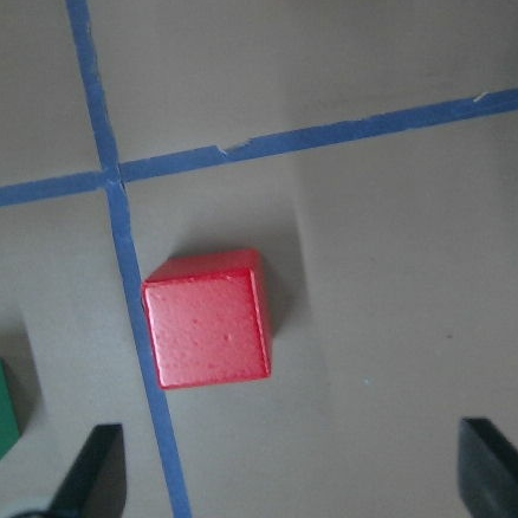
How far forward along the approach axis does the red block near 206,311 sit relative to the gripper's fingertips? About 2.8 in.
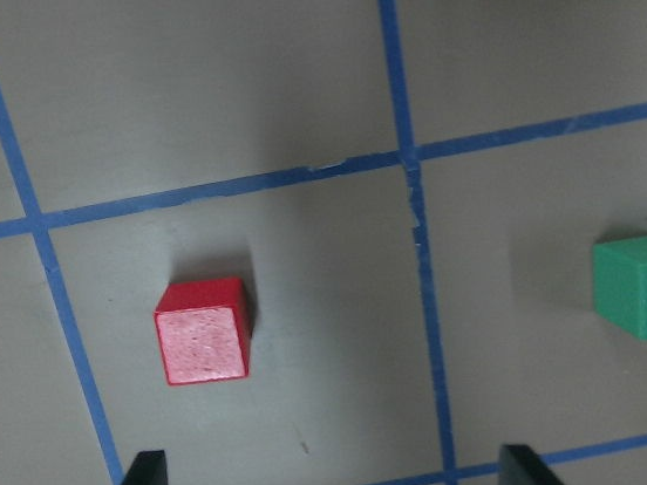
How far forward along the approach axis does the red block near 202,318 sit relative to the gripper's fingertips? About 6.0 in.
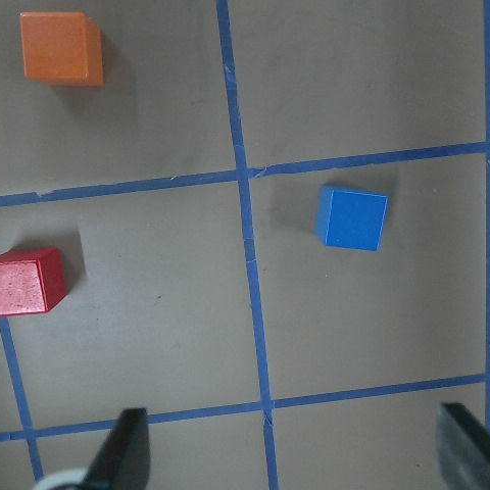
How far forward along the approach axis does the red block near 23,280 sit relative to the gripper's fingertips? About 9.6 in.
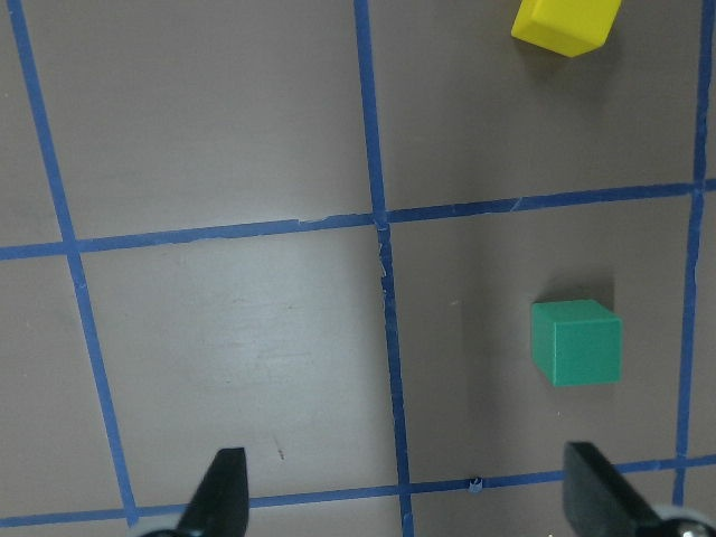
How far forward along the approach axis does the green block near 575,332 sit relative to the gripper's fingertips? About 8.1 in.
